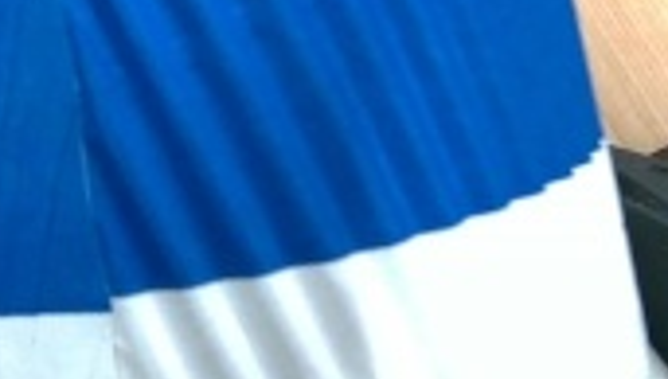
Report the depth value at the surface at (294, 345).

Approximately 2.2 inches.

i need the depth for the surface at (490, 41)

Approximately 2.4 inches.

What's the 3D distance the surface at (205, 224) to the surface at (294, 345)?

Approximately 0.4 inches.

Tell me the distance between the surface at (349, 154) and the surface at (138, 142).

Approximately 0.5 inches.

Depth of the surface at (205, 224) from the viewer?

Approximately 2.1 inches.

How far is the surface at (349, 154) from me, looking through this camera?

Approximately 2.2 inches.

